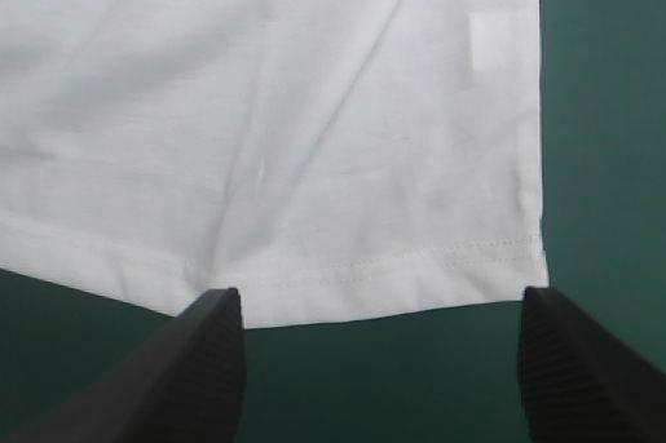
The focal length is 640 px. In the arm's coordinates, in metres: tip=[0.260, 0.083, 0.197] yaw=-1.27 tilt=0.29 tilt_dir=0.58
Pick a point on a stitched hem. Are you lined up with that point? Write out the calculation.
Stitched hem: at (384, 261)
Going straight down, the gripper lands at: (397, 228)
Error right in the picture: about -0.005 m
Error up in the picture: about -0.013 m
Picture right, in the arm's axes = (cos(yaw), sin(yaw)) = (cos(-1.27), sin(-1.27)) = (0.296, -0.955)
Picture up, in the arm's axes = (-sin(yaw), cos(yaw)) = (0.955, 0.296)
Move = error right * picture right + error up * picture up = -0.005 * (0.296, -0.955) + (-0.013) * (0.955, 0.296) = (-0.014, 0.001) m
Goal = tip + move = (0.260, 0.083) + (-0.014, 0.001) = (0.246, 0.084) m
Length of the move = sqrt((-0.014)^2 + 0.001^2) = 0.014 m
Lined up (within 0.02 m)? 0.014 < 0.02, so yes
